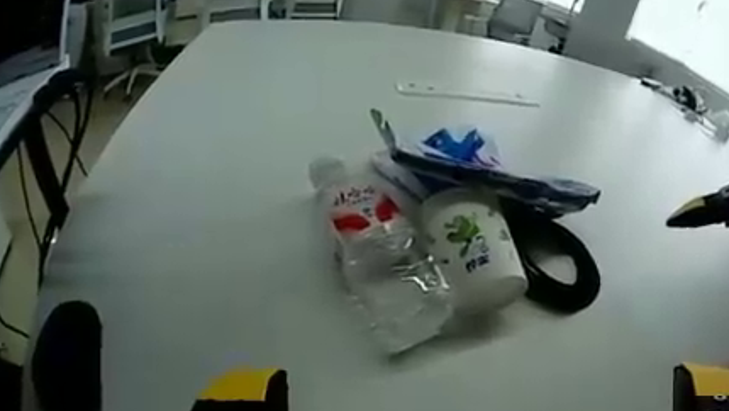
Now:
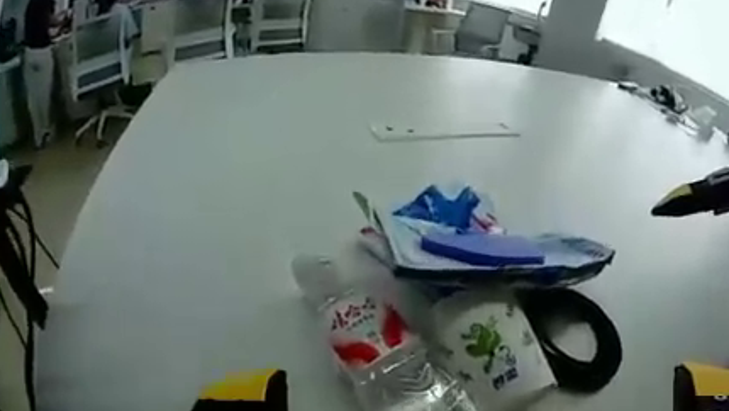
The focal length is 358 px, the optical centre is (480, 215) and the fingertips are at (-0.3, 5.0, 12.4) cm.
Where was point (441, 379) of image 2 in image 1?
[424, 265]
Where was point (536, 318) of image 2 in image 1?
[520, 238]
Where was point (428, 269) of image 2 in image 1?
[422, 157]
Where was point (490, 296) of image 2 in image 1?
[476, 197]
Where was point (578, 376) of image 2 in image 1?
[554, 293]
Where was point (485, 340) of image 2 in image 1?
[465, 230]
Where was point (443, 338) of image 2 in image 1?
[429, 228]
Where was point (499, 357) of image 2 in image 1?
[475, 244]
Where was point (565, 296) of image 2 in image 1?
[551, 227]
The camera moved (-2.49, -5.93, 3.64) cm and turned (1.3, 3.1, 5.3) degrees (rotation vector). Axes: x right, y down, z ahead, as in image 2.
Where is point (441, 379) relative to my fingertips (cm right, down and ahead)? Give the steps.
Same point in image 1: (424, 265)
Lens distortion: too large to triangulate
Depth ≈ 19.7 cm
Right of the camera ≈ -2.3 cm
Down from the camera ≈ 9.8 cm
From the fingertips = (right, down, depth) − fingertips = (-2.3, 9.8, 19.7) − (-0.3, 5.0, 12.4) = (-2.0, 4.8, 7.3) cm
Would closing now pinch that exact spot? no
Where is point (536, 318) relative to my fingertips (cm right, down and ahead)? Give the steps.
Same point in image 1: (520, 238)
Lens distortion: small
Corrected for the turn = (520, 238) rotated by (-1.3, -3.1, -5.3) degrees = (503, 243)
Parallax in y = 243 − 318 = -75 px
Pixels from centre = 243 − 215 = 28 px
Depth = (focal length × move down − pixels from centre × move ahead) / parallax = (358 × (-5.93) − 28 × 3.64) / (-75) = (-2122.94 − 101.92) / (-75) = -2224.86 / (-75) = 29.7 cm
Right of the camera ≈ 4.8 cm
Down from the camera ≈ 8.8 cm
From the fingertips = (right, down, depth) − fingertips = (4.8, 8.8, 29.7) − (-0.3, 5.0, 12.4) = (5.1, 3.8, 17.3) cm
Would closing now pinch that exact spot? no
